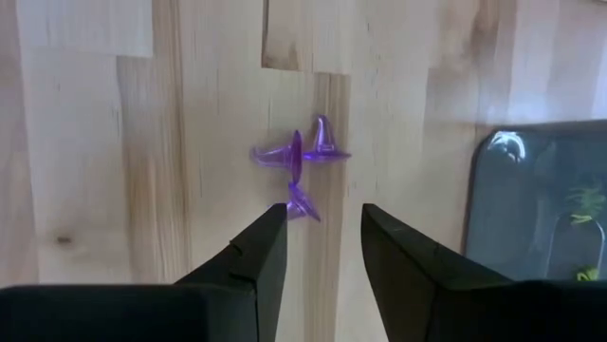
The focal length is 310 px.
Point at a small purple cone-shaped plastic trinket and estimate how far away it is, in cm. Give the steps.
Pixel: (325, 153)
Edge pixels: (303, 155), (333, 137)
Span in pixels = √((333 - 303)² + (155 - 137)²) = 35 px
Real span ≈ 1.7 cm
Distance from the camera = focal length × real span / span in pixels = 310 × 1.7 / 35 = 15.1 cm
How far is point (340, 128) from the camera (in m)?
0.150
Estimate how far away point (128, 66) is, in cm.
12.0
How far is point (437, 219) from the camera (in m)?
0.176
